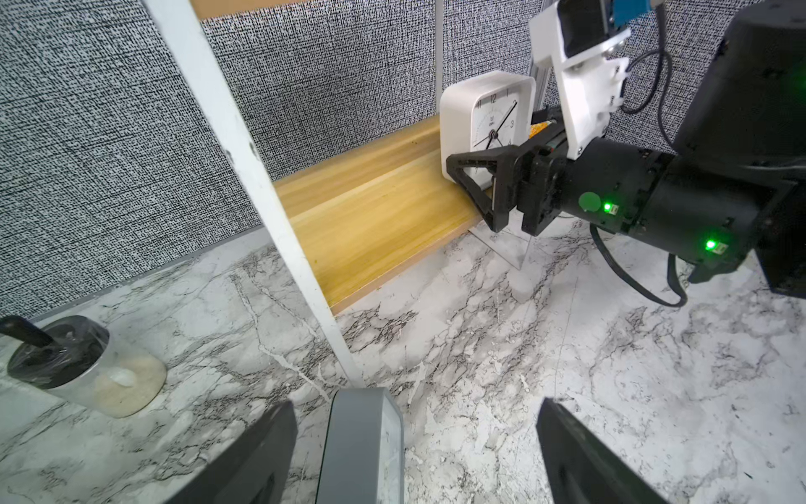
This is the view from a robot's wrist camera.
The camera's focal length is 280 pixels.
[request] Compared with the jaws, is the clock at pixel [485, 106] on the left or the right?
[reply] right
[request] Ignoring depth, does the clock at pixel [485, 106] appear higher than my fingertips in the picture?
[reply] yes
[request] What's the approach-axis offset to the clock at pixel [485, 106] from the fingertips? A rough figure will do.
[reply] 22 cm
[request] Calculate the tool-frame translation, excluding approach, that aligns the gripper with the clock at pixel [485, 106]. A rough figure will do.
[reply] right by 7 cm, up by 9 cm
